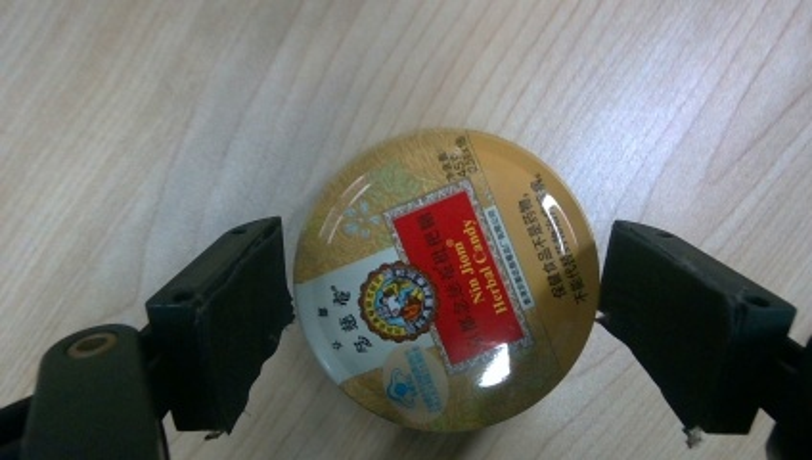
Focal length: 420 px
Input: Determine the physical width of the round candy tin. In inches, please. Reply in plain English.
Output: The round candy tin: about 2.4 in.
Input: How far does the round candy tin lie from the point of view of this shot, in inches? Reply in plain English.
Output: 3.2 in, roughly.
